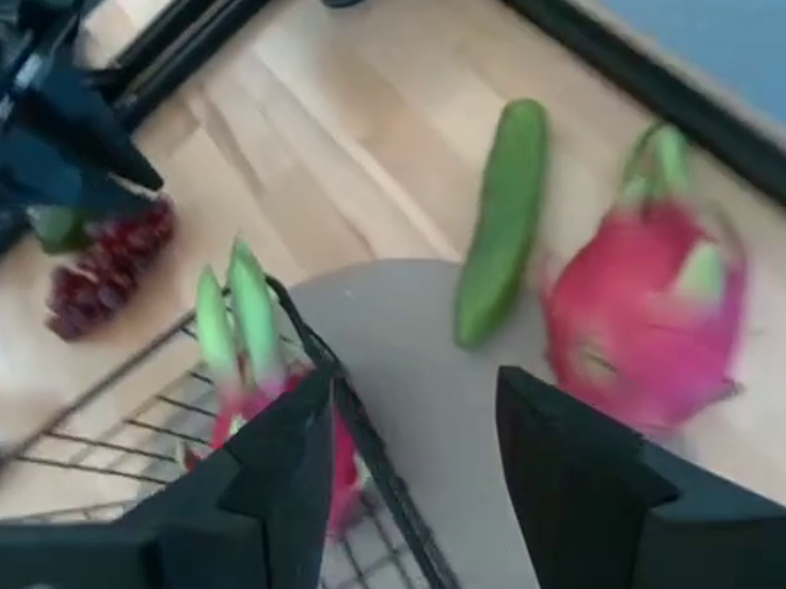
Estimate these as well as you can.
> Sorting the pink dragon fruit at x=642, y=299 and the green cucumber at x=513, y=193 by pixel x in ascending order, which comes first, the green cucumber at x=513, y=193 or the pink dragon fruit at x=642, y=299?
The green cucumber.
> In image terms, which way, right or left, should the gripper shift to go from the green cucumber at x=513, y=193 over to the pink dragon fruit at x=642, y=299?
Right.
